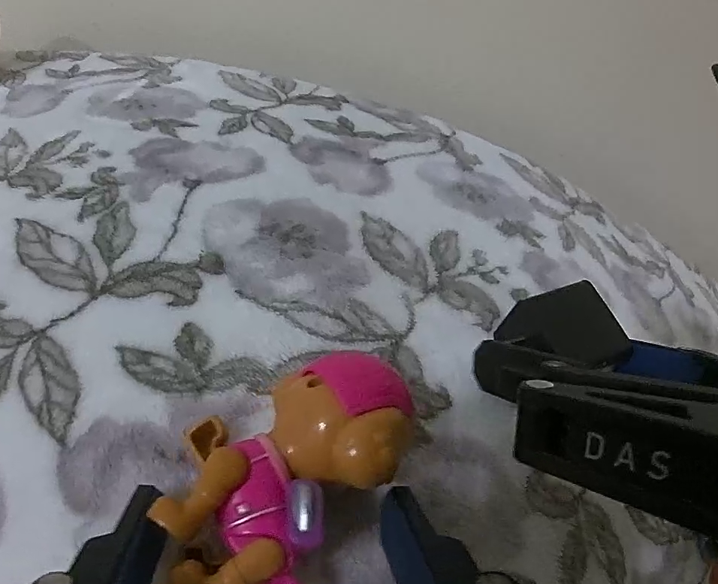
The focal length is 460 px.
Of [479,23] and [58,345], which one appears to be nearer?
[58,345]

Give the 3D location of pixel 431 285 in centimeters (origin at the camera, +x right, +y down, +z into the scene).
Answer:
(3.2, -0.3, 20.3)

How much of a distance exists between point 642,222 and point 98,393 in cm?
44.5

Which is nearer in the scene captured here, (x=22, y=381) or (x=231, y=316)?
(x=22, y=381)

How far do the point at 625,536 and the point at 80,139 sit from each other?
0.327 meters

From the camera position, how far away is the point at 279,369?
0.150m

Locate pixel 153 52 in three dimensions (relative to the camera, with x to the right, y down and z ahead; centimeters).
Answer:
(-16.7, -22.4, 34.6)

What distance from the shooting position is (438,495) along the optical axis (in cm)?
13.7

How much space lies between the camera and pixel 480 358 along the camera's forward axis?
0.167 meters

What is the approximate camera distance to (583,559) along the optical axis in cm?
13.6

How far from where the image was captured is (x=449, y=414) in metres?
0.160

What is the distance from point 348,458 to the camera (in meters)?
0.100

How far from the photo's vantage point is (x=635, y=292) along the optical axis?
10.82 inches

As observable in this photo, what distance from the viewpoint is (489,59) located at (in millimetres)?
325

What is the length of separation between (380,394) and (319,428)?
0.018 meters

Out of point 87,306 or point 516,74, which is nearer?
point 87,306

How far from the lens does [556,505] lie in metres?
0.148

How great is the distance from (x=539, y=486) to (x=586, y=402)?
7.3cm

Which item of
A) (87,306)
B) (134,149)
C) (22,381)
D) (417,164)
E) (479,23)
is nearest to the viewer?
(22,381)

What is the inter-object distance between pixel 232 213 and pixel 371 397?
12.2 centimetres

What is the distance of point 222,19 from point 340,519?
0.373 m

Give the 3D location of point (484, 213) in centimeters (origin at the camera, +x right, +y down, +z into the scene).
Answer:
(7.5, -4.7, 26.3)

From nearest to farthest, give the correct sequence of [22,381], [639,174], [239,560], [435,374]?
[239,560] → [22,381] → [435,374] → [639,174]
